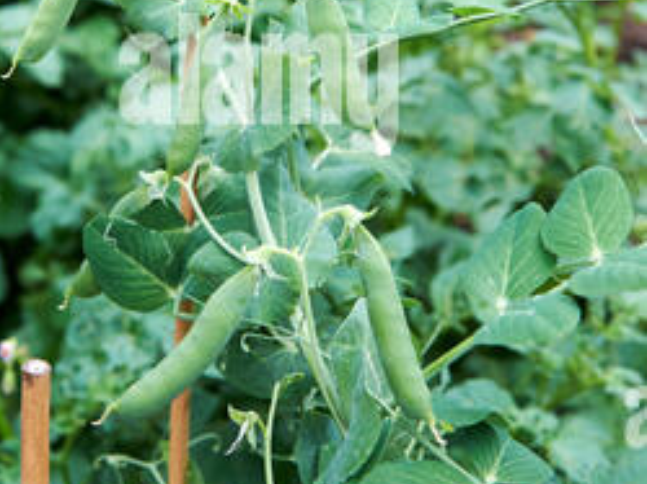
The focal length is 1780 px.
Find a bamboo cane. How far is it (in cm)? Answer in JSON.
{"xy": [185, 309], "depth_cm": 80.8}
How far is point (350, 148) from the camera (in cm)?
83.8
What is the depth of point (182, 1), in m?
0.744
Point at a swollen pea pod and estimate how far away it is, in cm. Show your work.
Location: (392, 330)
Endpoints: (361, 226), (420, 418)
Apparent size = √((420 − 361)² + (418 − 226)²) = 201 px
Real size ≈ 7.8 cm
Distance from the camera = focal length × real size / apparent size = 1780 × 7.8 / 201 = 69.1 cm
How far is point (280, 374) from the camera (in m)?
0.777
